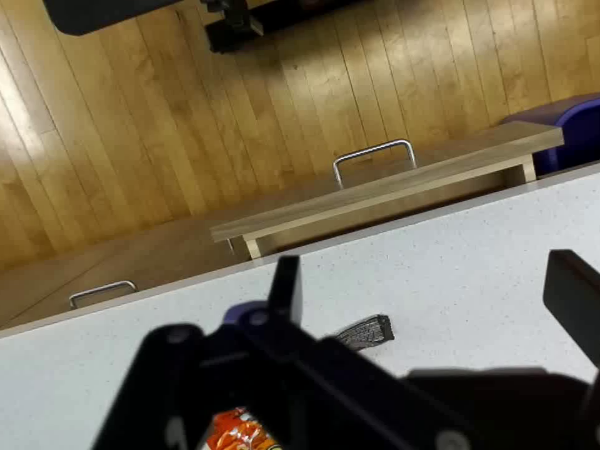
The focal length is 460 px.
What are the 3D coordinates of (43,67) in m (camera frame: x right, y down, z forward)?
(-0.732, -0.453, 1.382)

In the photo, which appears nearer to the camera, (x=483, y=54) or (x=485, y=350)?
(x=485, y=350)

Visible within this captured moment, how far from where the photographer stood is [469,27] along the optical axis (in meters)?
1.20

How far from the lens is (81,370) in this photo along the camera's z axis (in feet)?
1.92

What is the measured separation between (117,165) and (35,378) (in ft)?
3.07

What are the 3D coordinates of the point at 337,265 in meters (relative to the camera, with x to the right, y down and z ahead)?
(0.043, 0.047, 0.518)

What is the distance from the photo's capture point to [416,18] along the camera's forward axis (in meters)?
1.21

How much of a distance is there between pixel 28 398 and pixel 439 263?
0.53 m

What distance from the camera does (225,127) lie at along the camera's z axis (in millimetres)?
1350

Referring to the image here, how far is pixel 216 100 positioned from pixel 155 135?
0.704 feet

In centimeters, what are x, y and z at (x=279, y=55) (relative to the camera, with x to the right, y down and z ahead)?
(-5.5, -47.0, 128.2)

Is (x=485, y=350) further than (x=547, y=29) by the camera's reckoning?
No

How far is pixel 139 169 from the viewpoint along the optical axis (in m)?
1.42

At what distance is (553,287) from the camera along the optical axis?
15.0cm

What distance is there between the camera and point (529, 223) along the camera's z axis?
48.1 cm

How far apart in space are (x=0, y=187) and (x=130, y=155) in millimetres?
438

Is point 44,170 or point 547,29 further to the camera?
point 44,170

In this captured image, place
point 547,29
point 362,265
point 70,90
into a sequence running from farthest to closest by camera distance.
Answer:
point 70,90, point 547,29, point 362,265

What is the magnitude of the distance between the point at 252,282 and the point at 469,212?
0.836ft

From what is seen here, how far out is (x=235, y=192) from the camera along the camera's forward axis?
4.570 feet

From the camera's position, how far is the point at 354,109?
129.0 centimetres

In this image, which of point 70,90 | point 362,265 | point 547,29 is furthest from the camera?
point 70,90
